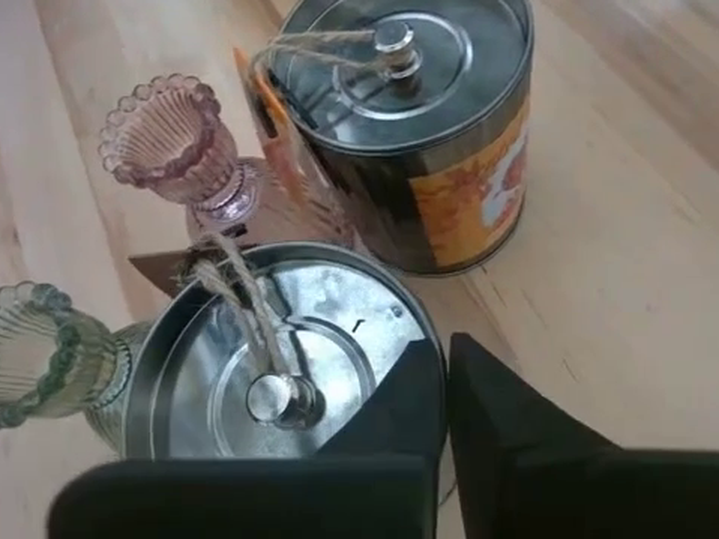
Input: Pick the farther one: the spot at (x=643, y=45) or the spot at (x=503, y=370).
Output: the spot at (x=643, y=45)
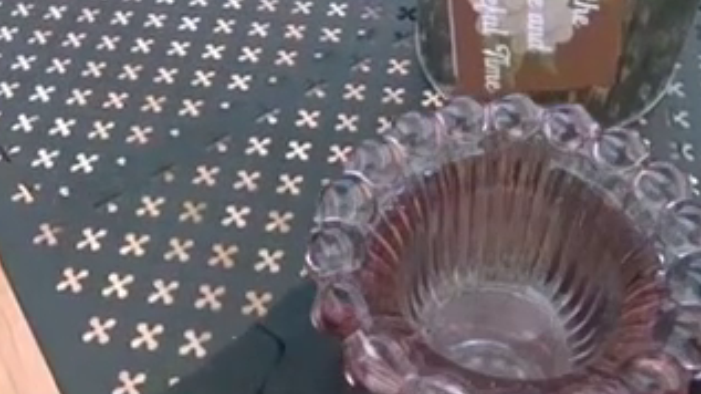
Input: Pick the farther one: the spot at (x=374, y=286) or the spot at (x=180, y=105).
Output: the spot at (x=180, y=105)
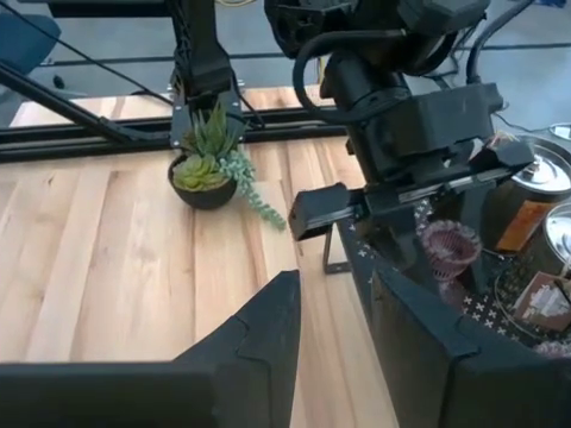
Input: Pick the farther one: the spot at (x=98, y=187) or the spot at (x=514, y=54).
Output: the spot at (x=514, y=54)
